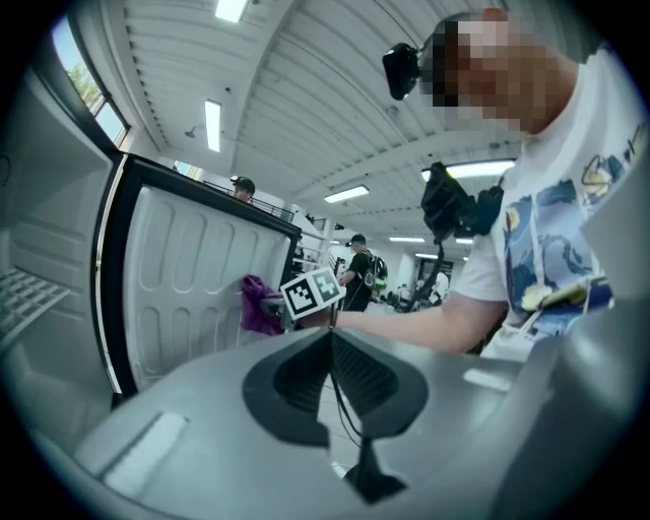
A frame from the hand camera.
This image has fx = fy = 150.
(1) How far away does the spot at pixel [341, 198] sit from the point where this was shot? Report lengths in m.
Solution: 2.95 m
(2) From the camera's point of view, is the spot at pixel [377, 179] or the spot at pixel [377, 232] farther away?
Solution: the spot at pixel [377, 232]
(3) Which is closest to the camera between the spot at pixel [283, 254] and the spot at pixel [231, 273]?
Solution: the spot at pixel [231, 273]
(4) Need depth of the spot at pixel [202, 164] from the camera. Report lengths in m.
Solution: 2.62 m
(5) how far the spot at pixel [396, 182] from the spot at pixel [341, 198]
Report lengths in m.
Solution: 1.09 m
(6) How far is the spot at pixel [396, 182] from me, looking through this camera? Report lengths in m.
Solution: 2.34 m
